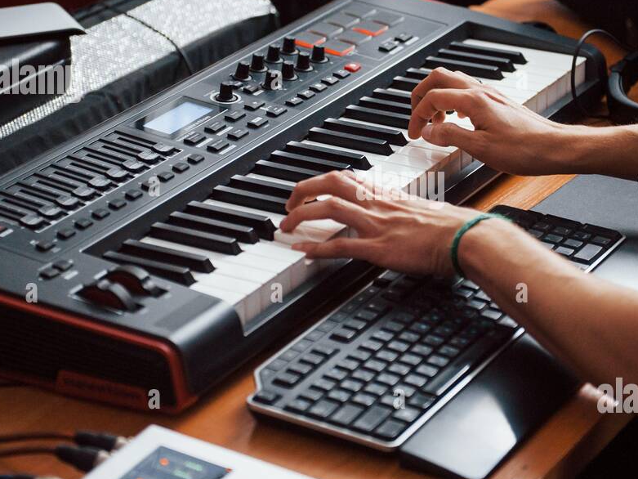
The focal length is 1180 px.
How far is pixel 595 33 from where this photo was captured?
1.69 meters

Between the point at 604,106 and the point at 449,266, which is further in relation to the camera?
the point at 604,106

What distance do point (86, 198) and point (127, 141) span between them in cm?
11

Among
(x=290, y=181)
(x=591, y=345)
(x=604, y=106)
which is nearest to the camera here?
(x=591, y=345)

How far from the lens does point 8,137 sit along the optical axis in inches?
52.7

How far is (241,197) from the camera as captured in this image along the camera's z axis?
1186mm

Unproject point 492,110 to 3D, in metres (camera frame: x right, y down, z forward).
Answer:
(0.19, -0.14, 1.29)

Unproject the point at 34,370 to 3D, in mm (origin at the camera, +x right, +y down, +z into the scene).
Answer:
(-247, 114, 1051)

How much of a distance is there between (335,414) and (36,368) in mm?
278

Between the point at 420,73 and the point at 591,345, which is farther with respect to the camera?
the point at 420,73

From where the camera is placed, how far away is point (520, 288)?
1015 millimetres

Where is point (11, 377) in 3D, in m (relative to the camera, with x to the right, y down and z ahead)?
(-0.27, 0.12, 1.07)

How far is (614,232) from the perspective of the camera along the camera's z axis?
1.18 metres

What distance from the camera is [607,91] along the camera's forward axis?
1469 mm

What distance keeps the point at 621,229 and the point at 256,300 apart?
0.41m

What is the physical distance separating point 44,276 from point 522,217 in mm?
475

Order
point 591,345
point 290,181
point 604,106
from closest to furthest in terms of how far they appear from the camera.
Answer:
point 591,345 → point 290,181 → point 604,106

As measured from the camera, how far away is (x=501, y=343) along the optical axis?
1.03 m

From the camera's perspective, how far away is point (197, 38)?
5.17ft

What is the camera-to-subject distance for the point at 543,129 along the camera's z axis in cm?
129

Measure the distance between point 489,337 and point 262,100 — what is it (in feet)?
1.47

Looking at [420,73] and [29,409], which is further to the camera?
[420,73]

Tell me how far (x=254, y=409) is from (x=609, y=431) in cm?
30
